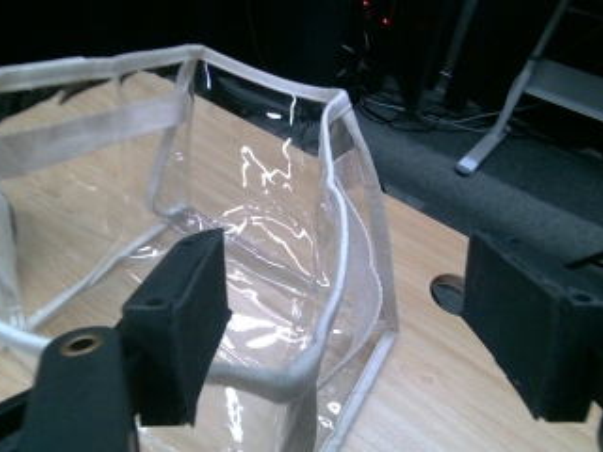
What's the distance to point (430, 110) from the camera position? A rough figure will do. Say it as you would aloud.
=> One thousand nine hundred ninety-nine millimetres.
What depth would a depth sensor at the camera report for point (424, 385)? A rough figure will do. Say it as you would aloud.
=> Three hundred twenty-four millimetres.
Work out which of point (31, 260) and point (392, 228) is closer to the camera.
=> Point (31, 260).
